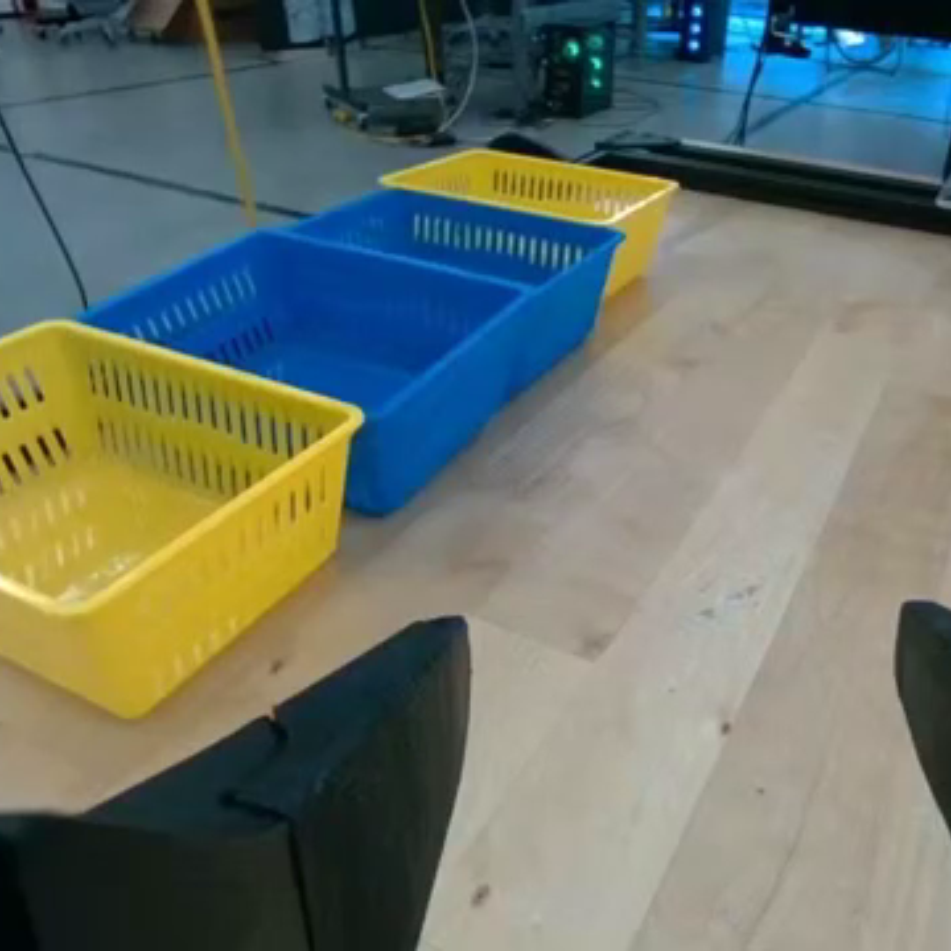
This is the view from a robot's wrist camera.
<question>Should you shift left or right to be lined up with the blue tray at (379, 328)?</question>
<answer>I'd say left.</answer>
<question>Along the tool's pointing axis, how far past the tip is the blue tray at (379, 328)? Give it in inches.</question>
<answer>Something like 12.0 in.</answer>
